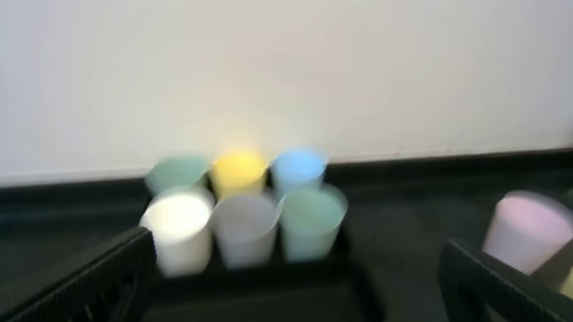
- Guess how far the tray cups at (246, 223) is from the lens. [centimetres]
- ~37.4 centimetres.
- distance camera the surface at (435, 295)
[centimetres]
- ~37.1 centimetres.
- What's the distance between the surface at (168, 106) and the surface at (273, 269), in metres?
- ~0.261 metres.
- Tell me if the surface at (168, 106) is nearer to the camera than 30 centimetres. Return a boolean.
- False
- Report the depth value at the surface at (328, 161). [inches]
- ~19.8 inches.
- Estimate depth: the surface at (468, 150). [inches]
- ~21.5 inches.
